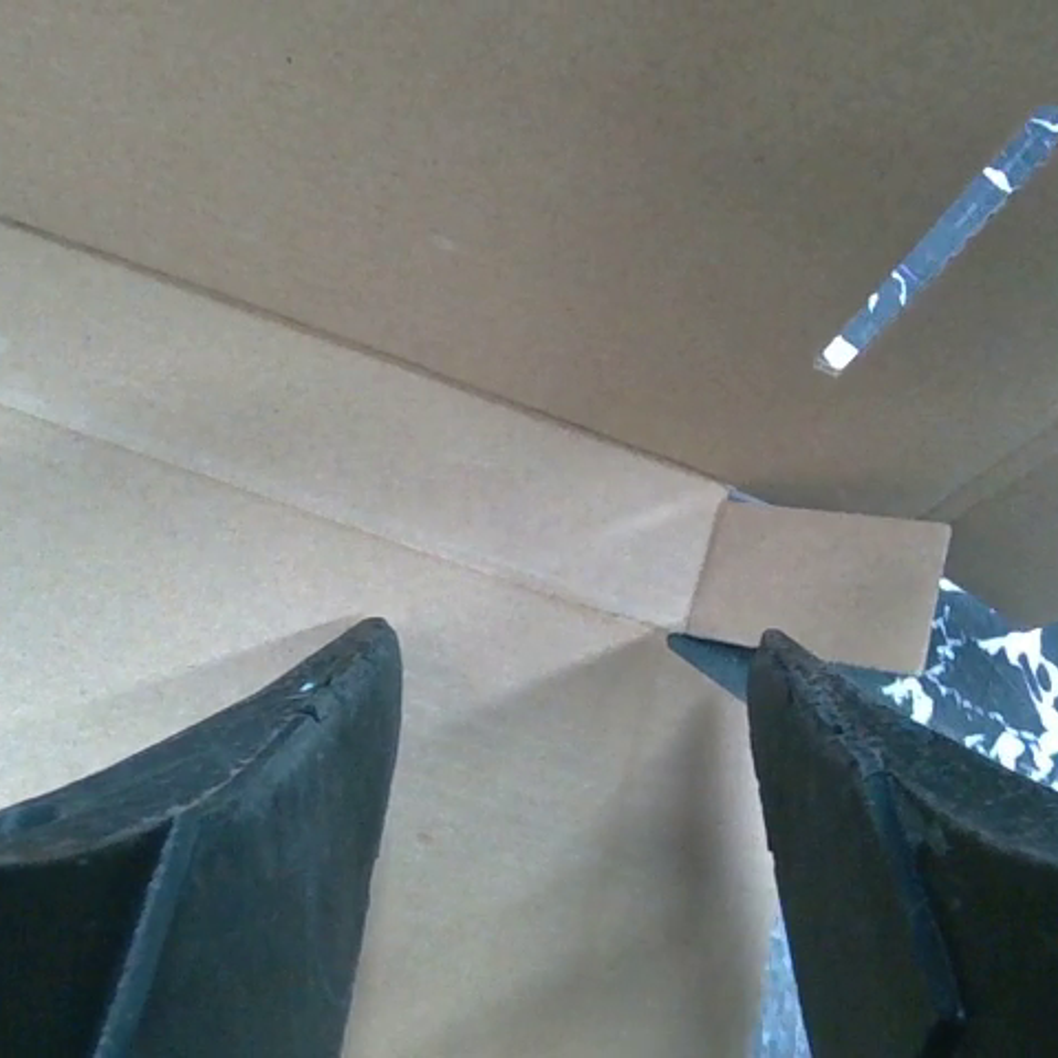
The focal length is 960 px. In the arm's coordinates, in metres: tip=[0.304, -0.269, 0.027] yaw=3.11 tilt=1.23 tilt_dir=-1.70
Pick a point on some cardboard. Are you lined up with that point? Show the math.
Cardboard: pixel (585, 199)
Where the gripper would land if lowered vertically: (555, 663)
Offset right in the picture ≈ -0.010 m (measured parallel to the ground, though from here the point appears right of the landing spot)
Offset up in the picture ≈ 0.048 m
Picture right, in the arm's axes = (cos(yaw), sin(yaw)) = (cos(3.11), sin(3.11)) = (-1.000, 0.032)
Picture up, in the arm's axes = (-sin(yaw), cos(yaw)) = (-0.032, -1.000)
Move = offset right × picture right + offset up × picture up = -0.010 × (-1.000, 0.032) + 0.048 × (-0.032, -1.000) = (0.008, -0.048) m
New position = tip + move = (0.304, -0.269) + (0.008, -0.048) = (0.312, -0.317) m
Distance to move = √(0.008² + (-0.048)²) = 0.049 m
Lined up (within 0.02 m)? 0.049 ≥ 0.02, so no
